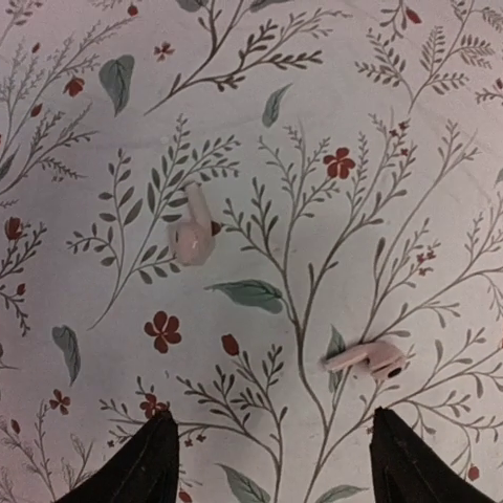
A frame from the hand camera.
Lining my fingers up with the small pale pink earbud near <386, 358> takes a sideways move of 48 mm to the right.
